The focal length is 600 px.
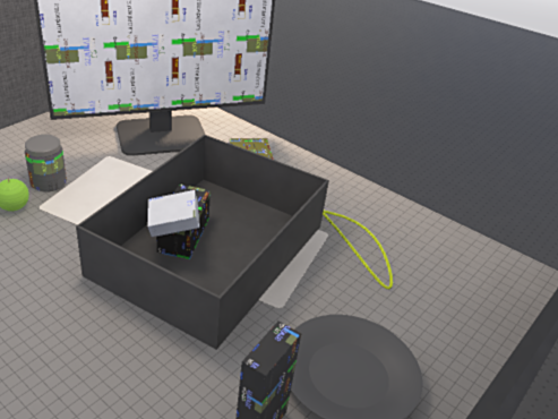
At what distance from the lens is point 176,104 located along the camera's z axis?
146.3cm

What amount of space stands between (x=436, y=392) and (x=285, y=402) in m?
0.254

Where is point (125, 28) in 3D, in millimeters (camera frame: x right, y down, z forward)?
(-345, -406, 1309)

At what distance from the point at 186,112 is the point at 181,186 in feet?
1.541

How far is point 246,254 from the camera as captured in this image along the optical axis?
117.4cm

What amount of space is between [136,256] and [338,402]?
391 millimetres

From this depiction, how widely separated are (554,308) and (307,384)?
0.364m

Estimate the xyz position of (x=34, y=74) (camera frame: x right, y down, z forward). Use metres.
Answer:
(-1.134, -0.630, 2.664)

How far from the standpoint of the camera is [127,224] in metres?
1.145

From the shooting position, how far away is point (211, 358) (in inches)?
37.98

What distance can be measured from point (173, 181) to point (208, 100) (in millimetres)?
325

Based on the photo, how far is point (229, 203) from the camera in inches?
51.27

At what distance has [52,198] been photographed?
1.251 metres

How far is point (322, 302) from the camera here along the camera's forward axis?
43.13 inches

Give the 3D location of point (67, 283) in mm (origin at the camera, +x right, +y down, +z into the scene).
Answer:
(-387, 136, 1058)

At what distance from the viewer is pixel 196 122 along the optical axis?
1559mm

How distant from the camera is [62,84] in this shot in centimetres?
133.6

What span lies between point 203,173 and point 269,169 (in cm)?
18.2
